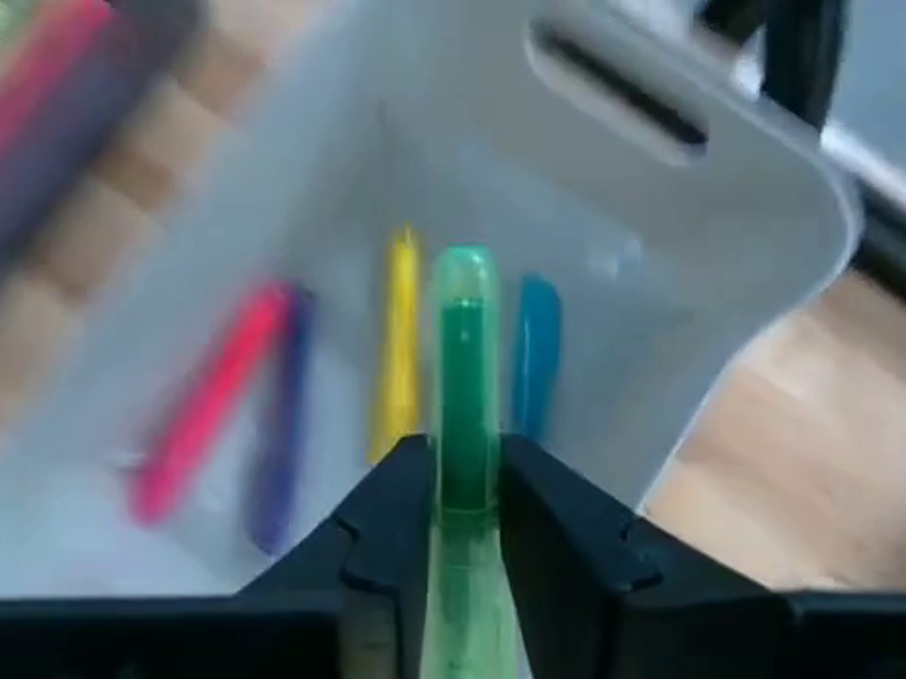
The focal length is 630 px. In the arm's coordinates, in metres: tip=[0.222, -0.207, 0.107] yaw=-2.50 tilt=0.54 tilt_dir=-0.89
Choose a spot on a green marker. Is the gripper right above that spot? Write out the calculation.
Green marker: at (463, 371)
Spot straight below the gripper: (470, 460)
Gap right in the picture ≈ -0.003 m
Gap up in the picture ≈ 0.013 m
Picture right, in the arm's axes = (cos(yaw), sin(yaw)) = (cos(-2.50), sin(-2.50)) = (-0.801, -0.598)
Picture up, in the arm's axes = (-sin(yaw), cos(yaw)) = (0.598, -0.801)
Move = gap right × picture right + gap up × picture up = -0.003 × (-0.801, -0.598) + 0.013 × (0.598, -0.801) = (0.010, -0.009) m
Goal = tip + move = (0.222, -0.207) + (0.010, -0.009) = (0.232, -0.216) m
Distance to move = √(0.010² + (-0.009)²) = 0.013 m
Lined up (within 0.02 m)? 0.013 < 0.02, so yes
